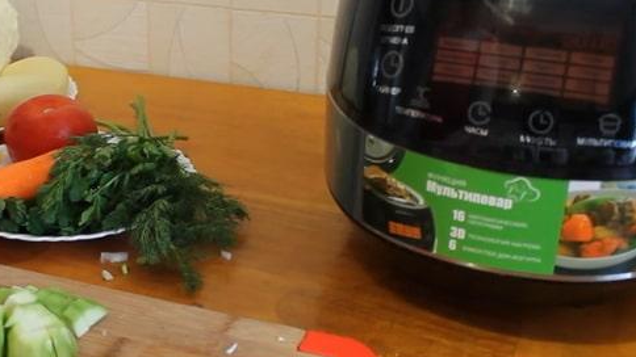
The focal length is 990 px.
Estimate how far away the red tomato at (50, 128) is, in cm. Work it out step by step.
Opposite edges: (4, 142), (90, 113)
Physical size ≈ 9.4 cm
Apparent size = √((90 - 4)² + (142 - 113)²) = 91 px
Depth = focal length × physical size / apparent size = 990 × 9.4 / 91 = 102.3 cm
